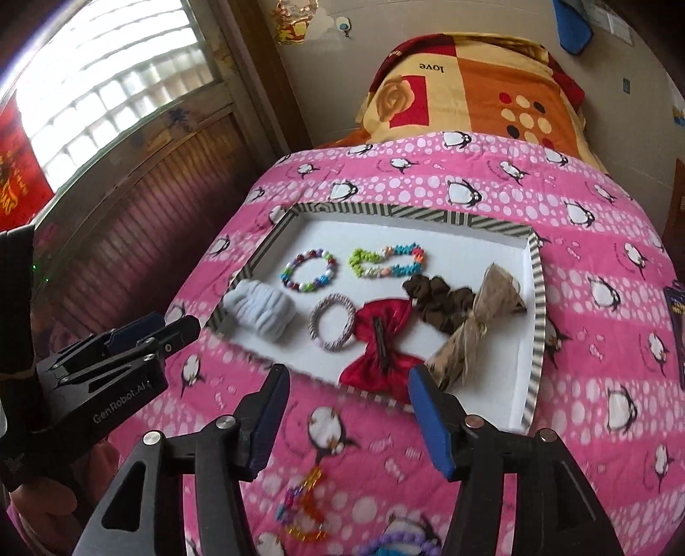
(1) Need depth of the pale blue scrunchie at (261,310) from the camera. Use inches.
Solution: Around 10.3 inches
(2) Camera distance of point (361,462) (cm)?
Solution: Around 18.8 centimetres
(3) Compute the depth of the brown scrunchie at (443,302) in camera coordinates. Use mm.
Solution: Around 234 millimetres
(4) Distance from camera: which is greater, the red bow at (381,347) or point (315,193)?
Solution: Point (315,193)
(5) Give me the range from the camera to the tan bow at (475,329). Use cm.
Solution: Around 19.8 centimetres
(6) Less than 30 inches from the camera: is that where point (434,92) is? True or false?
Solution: True
